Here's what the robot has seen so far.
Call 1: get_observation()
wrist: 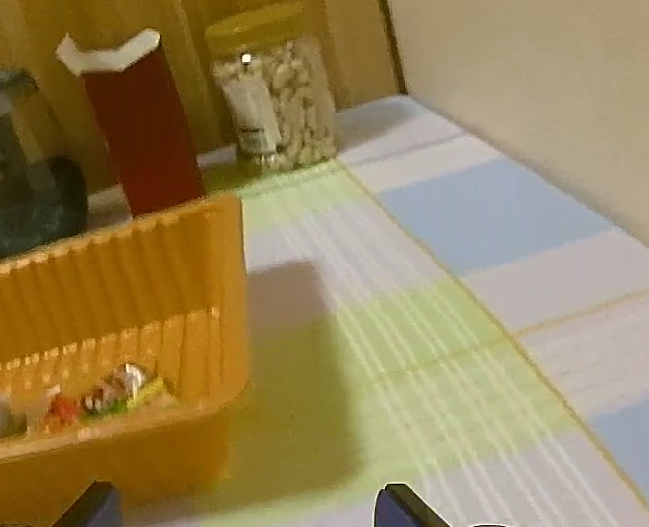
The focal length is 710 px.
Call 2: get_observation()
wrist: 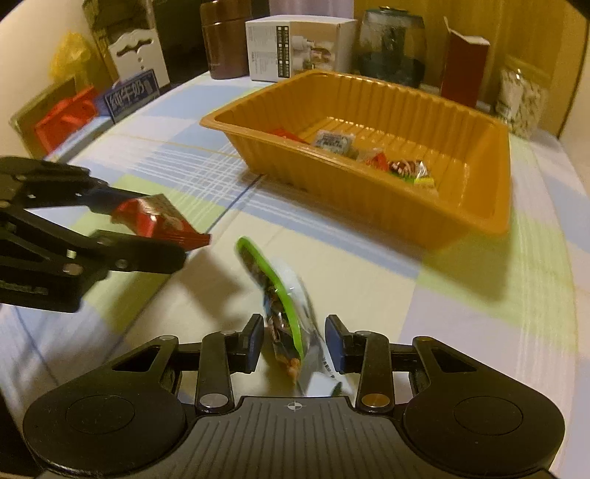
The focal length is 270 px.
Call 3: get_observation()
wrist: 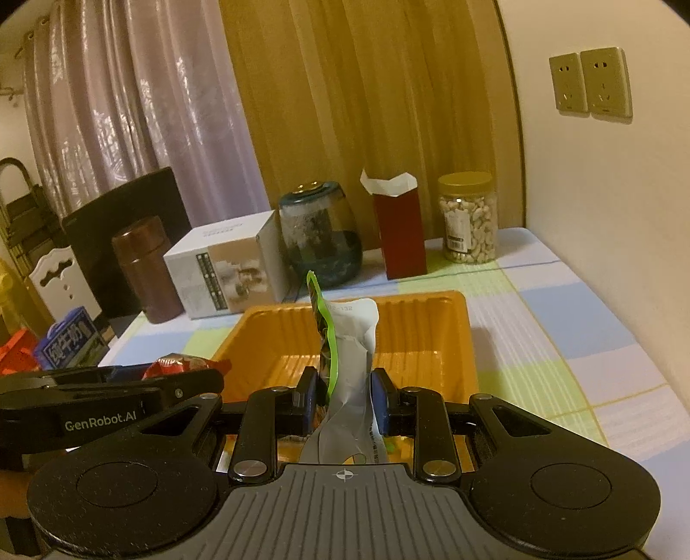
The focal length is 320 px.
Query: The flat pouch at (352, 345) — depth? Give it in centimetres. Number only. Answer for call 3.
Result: 13.7
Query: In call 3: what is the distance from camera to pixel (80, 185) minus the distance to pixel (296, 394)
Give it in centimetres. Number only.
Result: 125.1
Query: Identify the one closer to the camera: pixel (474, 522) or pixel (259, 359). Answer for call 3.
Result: pixel (474, 522)
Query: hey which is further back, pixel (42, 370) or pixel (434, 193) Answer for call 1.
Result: pixel (434, 193)
